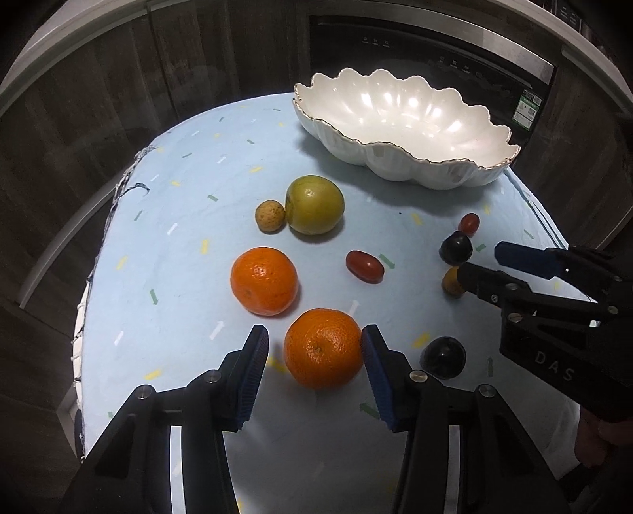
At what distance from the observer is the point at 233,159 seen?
0.262 meters

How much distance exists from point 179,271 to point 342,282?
133mm

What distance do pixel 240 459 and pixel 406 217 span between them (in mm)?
232

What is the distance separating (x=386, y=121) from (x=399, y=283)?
267mm

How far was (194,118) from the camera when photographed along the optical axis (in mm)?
346

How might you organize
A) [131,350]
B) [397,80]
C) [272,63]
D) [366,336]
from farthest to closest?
[272,63], [397,80], [131,350], [366,336]

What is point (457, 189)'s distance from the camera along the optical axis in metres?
0.226

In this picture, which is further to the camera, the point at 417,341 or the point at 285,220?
the point at 285,220

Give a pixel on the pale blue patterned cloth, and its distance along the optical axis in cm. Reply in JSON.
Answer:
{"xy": [190, 189], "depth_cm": 23.5}

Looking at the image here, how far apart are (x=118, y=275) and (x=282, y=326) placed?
169mm

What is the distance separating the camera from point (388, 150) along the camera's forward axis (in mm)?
161

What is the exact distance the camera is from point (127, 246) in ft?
0.643

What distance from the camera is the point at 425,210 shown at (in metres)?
0.212

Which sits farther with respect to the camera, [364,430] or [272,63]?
[272,63]

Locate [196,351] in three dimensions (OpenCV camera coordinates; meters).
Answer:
(-0.081, 0.057, 0.149)

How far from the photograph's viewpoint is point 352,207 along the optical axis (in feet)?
0.702

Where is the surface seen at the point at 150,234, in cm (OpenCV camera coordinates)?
(-16.1, -3.6, 20.4)

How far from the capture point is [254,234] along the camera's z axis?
201mm

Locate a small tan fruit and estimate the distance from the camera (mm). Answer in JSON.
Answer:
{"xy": [269, 216], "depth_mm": 190}
